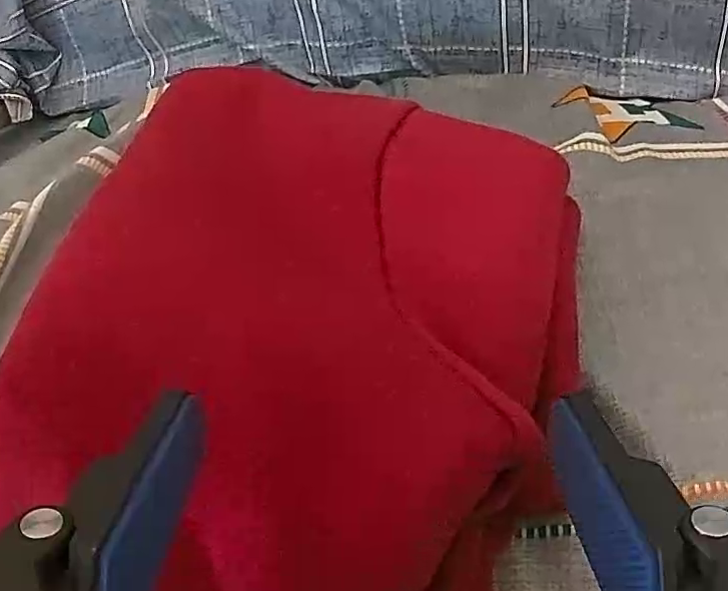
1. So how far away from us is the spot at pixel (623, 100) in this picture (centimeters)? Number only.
36.9
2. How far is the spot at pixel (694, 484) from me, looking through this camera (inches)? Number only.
7.3
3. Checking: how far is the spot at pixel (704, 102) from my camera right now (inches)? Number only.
13.9
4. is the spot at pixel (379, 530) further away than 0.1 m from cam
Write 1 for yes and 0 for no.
1
